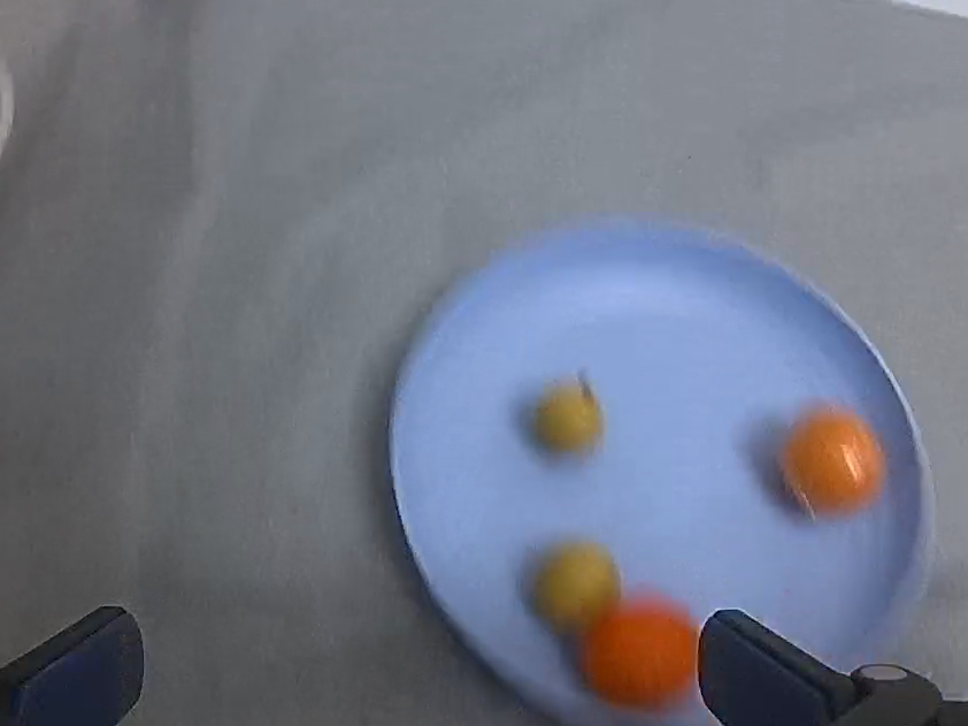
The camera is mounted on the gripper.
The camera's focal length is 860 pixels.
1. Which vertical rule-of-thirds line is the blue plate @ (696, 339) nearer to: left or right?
right
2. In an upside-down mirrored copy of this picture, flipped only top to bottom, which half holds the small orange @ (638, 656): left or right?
right
